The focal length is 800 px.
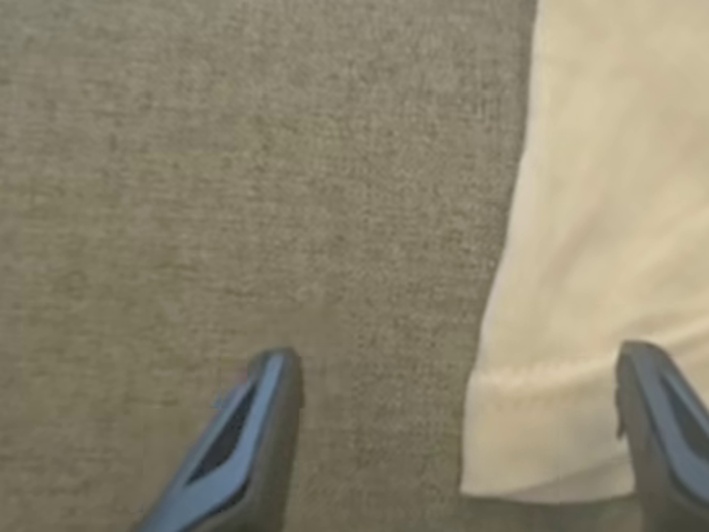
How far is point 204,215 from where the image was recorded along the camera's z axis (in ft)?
0.378

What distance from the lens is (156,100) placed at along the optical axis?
4.73 inches

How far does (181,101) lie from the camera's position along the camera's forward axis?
4.72 inches

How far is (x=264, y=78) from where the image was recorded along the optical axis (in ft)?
0.399

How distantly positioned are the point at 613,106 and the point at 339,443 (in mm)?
66

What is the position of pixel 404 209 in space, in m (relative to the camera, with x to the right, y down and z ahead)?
(0.007, -0.008, 0.116)

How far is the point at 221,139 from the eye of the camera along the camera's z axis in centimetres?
11.8

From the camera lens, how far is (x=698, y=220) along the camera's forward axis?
0.384 ft

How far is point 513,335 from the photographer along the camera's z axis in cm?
11.3

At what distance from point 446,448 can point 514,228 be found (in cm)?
3.3

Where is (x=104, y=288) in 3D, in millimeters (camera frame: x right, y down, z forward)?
(-33, 3, 112)

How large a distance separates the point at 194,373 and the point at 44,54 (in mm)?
53

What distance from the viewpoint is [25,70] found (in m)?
0.121

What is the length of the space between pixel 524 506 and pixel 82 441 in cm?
5.9

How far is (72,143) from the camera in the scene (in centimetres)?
11.7

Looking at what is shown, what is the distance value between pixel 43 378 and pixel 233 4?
62 millimetres

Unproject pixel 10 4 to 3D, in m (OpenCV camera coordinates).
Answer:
(-0.051, -0.039, 0.124)

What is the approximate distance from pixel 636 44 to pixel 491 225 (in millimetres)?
40
